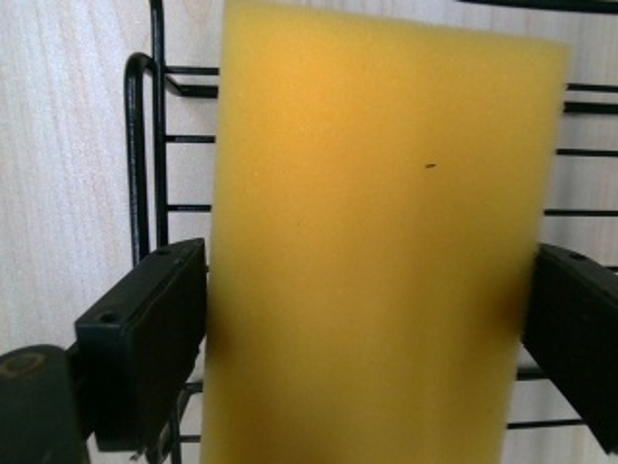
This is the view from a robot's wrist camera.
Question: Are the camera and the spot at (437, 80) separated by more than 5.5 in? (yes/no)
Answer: no

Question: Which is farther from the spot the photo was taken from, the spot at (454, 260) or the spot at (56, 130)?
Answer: the spot at (56, 130)

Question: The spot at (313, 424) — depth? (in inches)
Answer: 3.0 in

